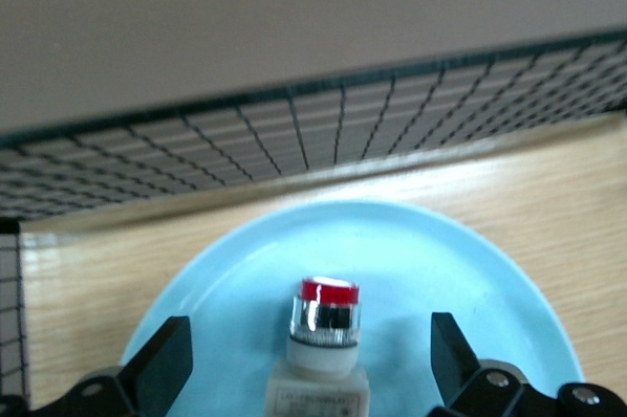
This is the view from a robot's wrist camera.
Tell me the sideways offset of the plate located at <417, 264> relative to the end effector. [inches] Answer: Right 1.8in
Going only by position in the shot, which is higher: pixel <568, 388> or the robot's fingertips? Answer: The robot's fingertips
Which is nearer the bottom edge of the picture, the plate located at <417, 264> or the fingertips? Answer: The fingertips
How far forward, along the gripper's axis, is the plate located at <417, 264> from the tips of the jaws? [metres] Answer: Approx. 0.020m
